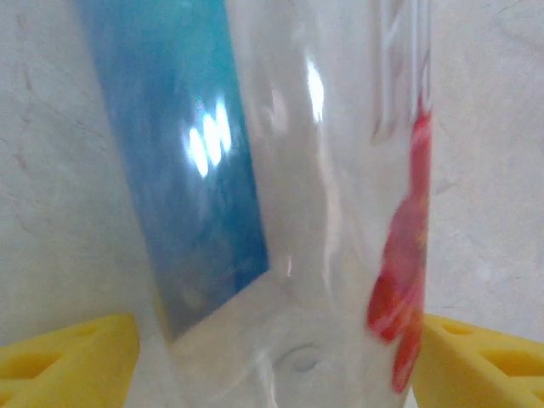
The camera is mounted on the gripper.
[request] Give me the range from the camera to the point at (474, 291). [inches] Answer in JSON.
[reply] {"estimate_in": 6.2}
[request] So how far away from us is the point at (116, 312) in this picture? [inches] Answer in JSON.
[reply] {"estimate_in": 3.7}
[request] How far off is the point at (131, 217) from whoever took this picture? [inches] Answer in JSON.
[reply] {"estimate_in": 3.6}
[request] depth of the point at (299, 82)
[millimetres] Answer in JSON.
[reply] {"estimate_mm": 105}
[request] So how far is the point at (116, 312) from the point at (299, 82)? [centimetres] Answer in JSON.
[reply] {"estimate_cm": 8.7}
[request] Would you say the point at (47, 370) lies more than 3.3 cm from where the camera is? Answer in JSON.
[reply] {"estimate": true}
